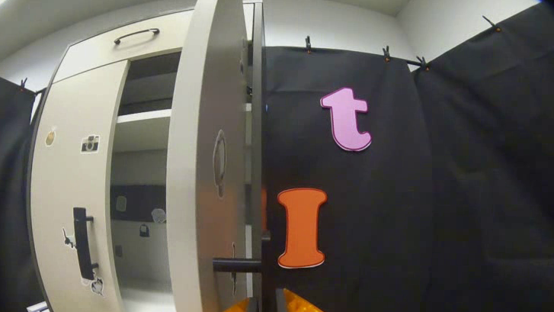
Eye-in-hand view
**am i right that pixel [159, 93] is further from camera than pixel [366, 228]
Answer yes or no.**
No.

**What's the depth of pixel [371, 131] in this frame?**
About 42.1 centimetres.

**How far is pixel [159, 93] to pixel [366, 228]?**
About 40.8 centimetres.

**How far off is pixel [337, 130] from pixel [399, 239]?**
About 24.9 centimetres.

